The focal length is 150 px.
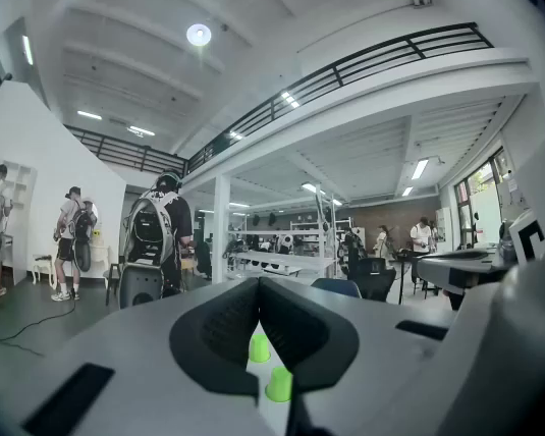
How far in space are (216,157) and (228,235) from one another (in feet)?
6.312

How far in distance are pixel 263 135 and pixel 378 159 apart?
2812 millimetres

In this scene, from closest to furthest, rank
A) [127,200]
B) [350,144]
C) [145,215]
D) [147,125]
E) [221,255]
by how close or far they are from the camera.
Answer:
[145,215]
[350,144]
[221,255]
[127,200]
[147,125]

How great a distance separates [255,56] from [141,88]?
4230 mm

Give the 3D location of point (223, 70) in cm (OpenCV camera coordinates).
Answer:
(-153.1, -485.8, 360.8)

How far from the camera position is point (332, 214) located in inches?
100.49

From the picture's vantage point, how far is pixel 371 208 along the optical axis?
617.4cm

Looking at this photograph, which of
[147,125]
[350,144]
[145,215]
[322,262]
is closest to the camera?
[145,215]

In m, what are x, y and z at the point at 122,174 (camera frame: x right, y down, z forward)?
(-4.714, -1.254, 3.465)

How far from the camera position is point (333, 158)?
3.291 meters

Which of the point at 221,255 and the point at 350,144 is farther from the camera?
the point at 221,255

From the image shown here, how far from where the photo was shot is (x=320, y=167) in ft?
12.474

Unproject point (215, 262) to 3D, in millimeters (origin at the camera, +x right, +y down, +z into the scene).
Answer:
(-1214, 981, 3174)

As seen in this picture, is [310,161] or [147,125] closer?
[310,161]

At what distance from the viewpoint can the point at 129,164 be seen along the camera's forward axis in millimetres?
3680

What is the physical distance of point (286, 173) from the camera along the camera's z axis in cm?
415.5

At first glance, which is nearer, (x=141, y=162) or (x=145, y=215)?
(x=145, y=215)

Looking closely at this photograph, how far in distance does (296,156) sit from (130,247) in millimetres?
3105

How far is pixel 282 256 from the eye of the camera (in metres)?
2.875

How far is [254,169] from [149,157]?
13.159 ft

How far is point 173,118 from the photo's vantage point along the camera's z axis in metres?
5.018

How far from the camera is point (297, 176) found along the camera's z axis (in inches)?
173.17

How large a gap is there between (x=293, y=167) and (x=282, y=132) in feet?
4.995
